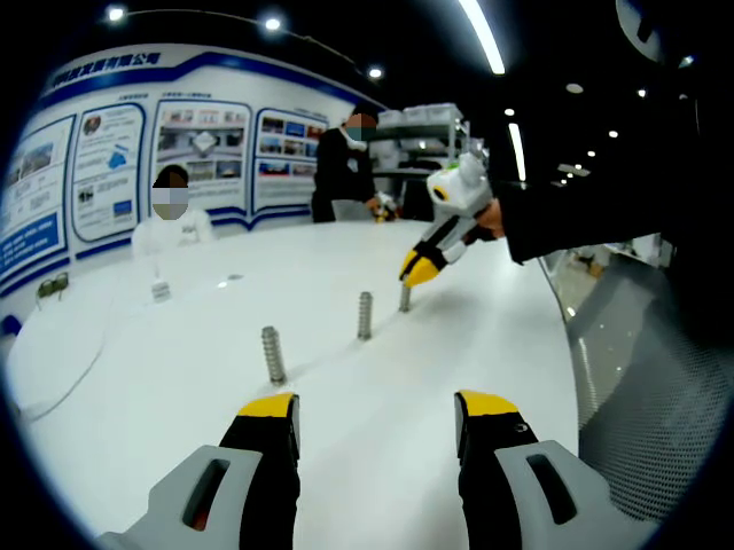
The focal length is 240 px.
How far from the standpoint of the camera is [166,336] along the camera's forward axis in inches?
9.18

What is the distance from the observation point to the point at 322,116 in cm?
236.4

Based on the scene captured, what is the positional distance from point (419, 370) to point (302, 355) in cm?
12.4

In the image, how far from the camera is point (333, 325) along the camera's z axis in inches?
12.19

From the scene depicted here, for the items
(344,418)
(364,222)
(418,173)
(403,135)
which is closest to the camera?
(344,418)

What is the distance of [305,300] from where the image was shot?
37.7 centimetres

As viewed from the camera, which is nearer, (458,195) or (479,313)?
(458,195)

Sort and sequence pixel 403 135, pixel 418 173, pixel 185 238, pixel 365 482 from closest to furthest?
pixel 365 482 → pixel 185 238 → pixel 418 173 → pixel 403 135

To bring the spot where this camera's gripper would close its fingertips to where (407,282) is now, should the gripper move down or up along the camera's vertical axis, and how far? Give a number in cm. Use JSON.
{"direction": "up", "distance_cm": 5.7}

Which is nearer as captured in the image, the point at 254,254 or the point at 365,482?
the point at 365,482

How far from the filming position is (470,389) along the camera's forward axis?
0.20 metres

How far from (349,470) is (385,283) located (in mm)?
367

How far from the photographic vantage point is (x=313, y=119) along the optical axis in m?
2.28

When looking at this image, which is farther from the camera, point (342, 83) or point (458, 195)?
point (342, 83)

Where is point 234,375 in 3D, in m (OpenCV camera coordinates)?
(-0.136, 0.093, 0.200)

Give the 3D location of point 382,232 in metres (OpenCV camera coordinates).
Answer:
(0.048, -0.237, 1.159)

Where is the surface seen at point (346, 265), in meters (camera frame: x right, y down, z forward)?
(-0.061, -0.038, 0.578)

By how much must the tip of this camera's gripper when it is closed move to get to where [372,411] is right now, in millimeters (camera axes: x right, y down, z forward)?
(-4, 49, 65)

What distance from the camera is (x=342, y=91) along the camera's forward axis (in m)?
2.44

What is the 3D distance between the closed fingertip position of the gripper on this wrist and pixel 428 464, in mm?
79

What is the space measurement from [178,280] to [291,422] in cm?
53.1

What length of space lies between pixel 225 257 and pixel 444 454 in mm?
695

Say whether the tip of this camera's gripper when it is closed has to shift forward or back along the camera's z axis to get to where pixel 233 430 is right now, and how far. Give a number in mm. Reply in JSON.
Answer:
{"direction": "back", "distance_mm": 51}

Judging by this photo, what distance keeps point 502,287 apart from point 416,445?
17.14 inches

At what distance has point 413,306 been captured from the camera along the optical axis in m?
0.38

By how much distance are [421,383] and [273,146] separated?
2540 mm

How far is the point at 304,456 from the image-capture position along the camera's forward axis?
133mm
